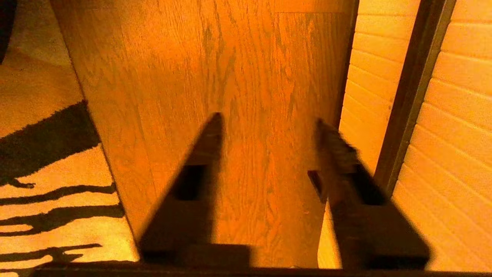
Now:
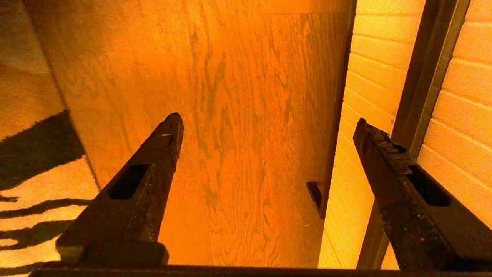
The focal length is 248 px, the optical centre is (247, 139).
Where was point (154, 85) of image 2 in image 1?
[168, 78]
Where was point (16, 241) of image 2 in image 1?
[30, 227]
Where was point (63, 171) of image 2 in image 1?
[79, 158]
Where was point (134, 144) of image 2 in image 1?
[147, 134]
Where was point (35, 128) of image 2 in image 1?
[55, 117]
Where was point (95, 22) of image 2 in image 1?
[115, 17]
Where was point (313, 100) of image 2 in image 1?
[316, 93]
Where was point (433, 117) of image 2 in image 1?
[425, 102]
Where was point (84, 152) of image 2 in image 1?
[100, 140]
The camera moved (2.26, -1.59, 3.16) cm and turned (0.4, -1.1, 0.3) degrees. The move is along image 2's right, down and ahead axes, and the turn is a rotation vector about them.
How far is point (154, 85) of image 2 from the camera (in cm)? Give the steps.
Match in image 1: (168, 78)
Lens distortion: small
Corrected for the turn = (168, 78) rotated by (-0.4, 1.1, -0.3) degrees = (173, 81)
Disparity in x = 173 - 154 = 19 px
Pixels from centre = 173 - 247 = -74 px
Depth = (focal length × move right - pixels from centre × move ahead) / disparity = (248 × 2.26 - (-74) × 3.16) / 19 = (560.48 - (-233.84)) / 19 = 794.32 / 19 = 41.8 cm
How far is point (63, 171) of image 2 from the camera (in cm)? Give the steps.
Match in image 1: (79, 158)
Lens distortion: small
Corrected for the turn = (79, 158) rotated by (-0.4, 1.1, -0.3) degrees = (86, 160)
Disparity in x = 86 - 63 = 23 px
Pixels from centre = 86 - 247 = -161 px
Depth = (focal length × move right - pixels from centre × move ahead) / disparity = (248 × 2.26 - (-161) × 3.16) / 23 = (560.48 - (-508.76)) / 23 = 1069.24 / 23 = 46.5 cm
